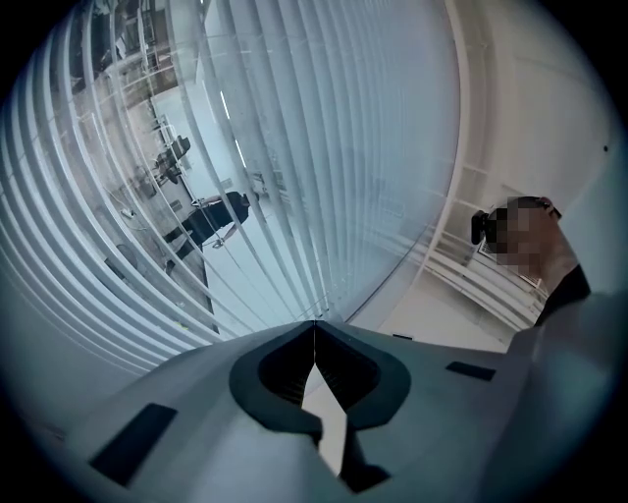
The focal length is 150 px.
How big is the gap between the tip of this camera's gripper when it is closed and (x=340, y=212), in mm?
141

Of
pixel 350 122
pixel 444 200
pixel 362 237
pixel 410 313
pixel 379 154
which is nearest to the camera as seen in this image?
pixel 350 122

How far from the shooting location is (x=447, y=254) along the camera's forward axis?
1.579 meters

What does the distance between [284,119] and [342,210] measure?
0.131 metres

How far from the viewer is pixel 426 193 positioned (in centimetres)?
43.1

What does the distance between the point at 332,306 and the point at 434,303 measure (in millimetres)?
2062

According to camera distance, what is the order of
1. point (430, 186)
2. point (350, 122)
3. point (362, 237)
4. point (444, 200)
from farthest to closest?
point (444, 200) > point (430, 186) > point (362, 237) > point (350, 122)

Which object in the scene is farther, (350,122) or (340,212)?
(340,212)

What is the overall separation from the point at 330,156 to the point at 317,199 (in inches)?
2.03

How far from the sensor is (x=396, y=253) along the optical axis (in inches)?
17.78

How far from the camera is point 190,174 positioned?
8.4 cm

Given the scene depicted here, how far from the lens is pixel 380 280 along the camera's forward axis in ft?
1.478

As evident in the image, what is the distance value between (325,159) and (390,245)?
30.8cm

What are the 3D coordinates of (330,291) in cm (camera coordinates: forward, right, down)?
(27.9, 3.1, 7.8)

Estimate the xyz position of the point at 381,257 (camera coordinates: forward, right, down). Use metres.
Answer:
(0.371, 0.177, 0.018)

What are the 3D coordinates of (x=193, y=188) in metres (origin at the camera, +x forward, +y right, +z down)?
(0.091, -0.092, -0.048)

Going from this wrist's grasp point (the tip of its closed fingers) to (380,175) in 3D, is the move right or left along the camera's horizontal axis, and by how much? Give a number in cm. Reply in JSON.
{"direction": "right", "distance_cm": 10.1}

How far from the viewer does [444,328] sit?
1337 millimetres

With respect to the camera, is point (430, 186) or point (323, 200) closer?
point (323, 200)

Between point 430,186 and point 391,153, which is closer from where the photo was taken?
point 391,153

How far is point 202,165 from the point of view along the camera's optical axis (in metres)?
0.087

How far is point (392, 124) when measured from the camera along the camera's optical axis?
177 millimetres

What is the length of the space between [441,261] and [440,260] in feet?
0.056

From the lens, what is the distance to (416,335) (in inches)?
52.97

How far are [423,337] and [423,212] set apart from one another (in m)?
1.621

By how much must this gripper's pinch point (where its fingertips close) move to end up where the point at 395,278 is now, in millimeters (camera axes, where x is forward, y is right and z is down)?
(488, 352, 67)

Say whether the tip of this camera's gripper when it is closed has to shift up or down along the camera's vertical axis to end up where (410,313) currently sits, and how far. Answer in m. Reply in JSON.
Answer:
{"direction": "down", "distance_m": 0.701}
